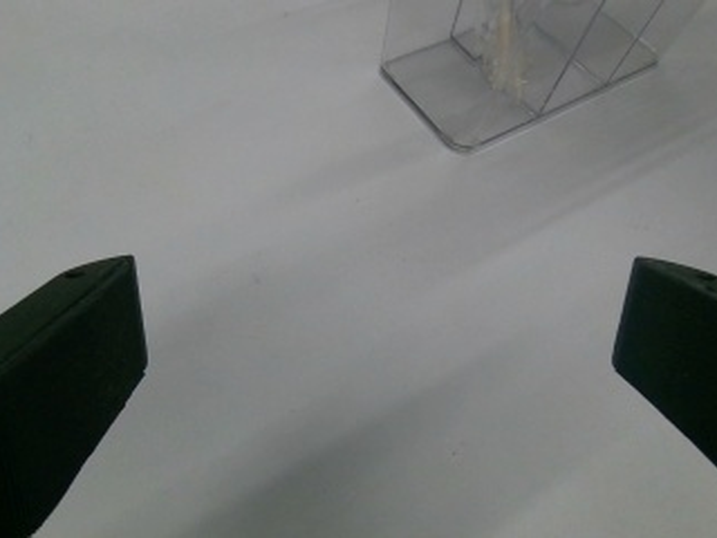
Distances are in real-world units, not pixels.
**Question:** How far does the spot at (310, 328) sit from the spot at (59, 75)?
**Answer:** Around 15.4 cm

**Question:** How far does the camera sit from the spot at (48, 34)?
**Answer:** Around 20.9 cm

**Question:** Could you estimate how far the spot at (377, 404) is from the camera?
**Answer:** Around 14.5 cm

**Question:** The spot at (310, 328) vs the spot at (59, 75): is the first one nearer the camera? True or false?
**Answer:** True

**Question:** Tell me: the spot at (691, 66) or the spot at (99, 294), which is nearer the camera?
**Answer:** The spot at (99, 294)

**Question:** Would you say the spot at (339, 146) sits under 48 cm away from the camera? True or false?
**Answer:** True

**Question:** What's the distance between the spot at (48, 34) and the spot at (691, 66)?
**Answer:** Around 30.0 cm

